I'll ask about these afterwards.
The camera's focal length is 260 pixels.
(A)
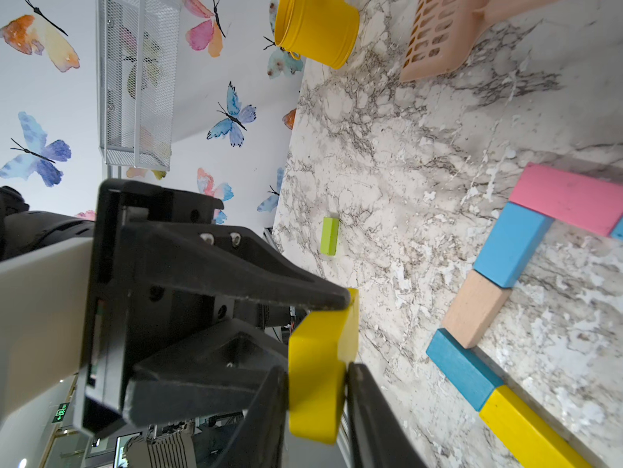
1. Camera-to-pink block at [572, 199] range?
Around 17.1 centimetres
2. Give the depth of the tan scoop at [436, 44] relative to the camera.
Around 26.2 centimetres
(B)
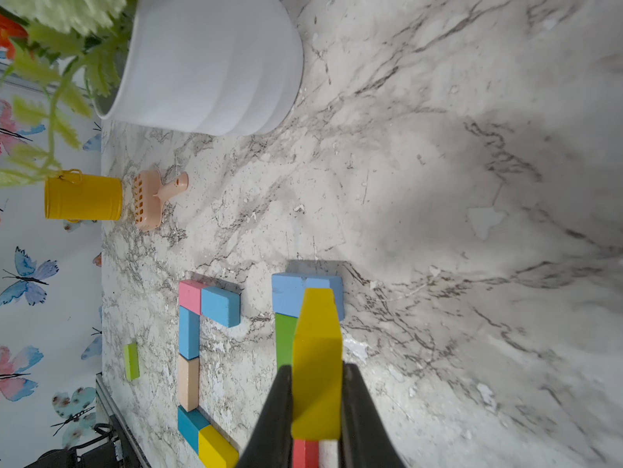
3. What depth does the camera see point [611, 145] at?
Around 10.1 centimetres
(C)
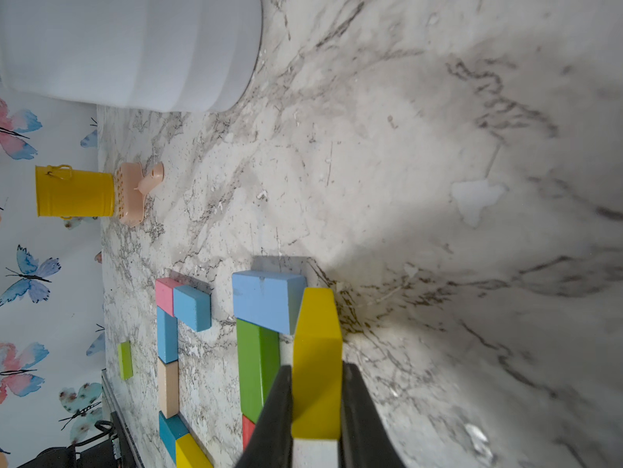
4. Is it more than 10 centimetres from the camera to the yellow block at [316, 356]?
No
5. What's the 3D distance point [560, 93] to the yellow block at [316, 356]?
Around 10.2 centimetres
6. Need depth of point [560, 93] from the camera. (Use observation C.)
Around 7.5 centimetres
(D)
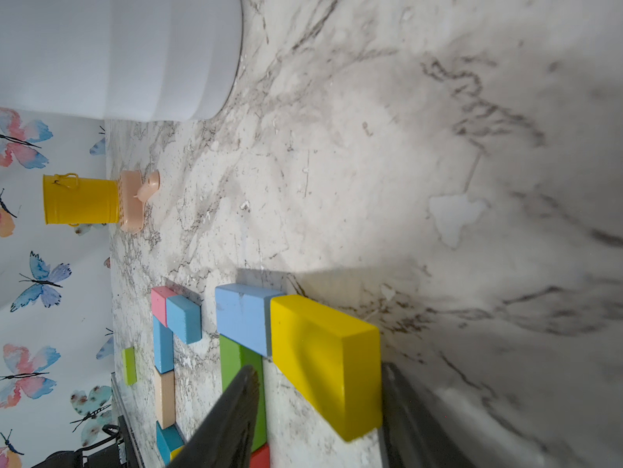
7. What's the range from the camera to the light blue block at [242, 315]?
Around 14.8 centimetres
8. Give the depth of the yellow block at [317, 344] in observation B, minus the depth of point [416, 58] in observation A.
-20.7 centimetres
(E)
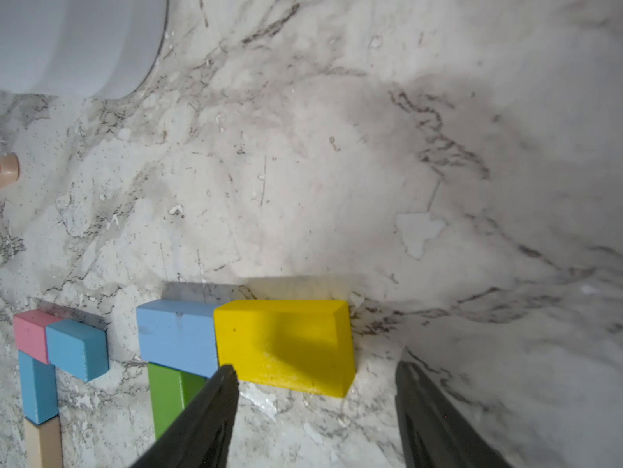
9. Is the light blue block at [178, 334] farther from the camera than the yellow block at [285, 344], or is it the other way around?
The light blue block
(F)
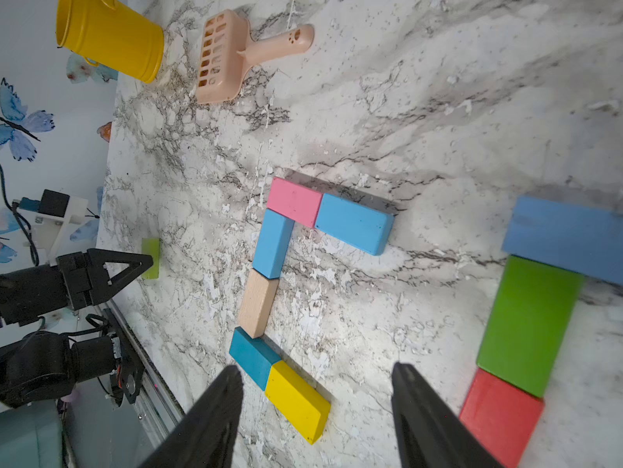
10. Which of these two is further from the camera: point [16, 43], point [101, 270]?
Point [16, 43]
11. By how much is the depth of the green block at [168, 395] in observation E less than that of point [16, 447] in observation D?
50.5 centimetres
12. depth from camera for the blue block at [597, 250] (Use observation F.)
Around 11.9 centimetres
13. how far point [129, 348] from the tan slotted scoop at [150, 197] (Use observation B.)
Around 28.8 centimetres
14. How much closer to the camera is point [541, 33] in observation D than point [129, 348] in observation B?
43.3 centimetres
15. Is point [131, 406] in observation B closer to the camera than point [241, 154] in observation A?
Yes
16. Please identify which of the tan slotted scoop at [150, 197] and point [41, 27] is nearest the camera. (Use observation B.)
Point [41, 27]
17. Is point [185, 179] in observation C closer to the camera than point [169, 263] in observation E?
No
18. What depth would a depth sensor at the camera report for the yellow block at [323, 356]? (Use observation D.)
Around 8.9 centimetres
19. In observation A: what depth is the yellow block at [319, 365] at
Around 8.0 centimetres
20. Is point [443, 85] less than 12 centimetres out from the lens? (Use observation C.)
Yes
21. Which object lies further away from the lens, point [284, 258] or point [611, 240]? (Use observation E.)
Point [284, 258]
